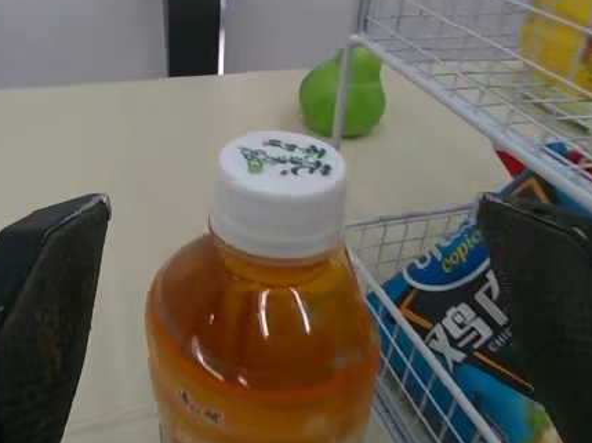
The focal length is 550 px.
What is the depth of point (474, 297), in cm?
20.5
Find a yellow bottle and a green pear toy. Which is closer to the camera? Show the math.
Yellow bottle: at (261, 331), depth: about 12.0 cm
Green pear toy: at (319, 89), depth: about 45.8 cm
Compare the depths: 12.0 < 45.8
Closer to the camera: yellow bottle
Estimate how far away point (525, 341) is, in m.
0.09
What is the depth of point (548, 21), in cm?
17.7
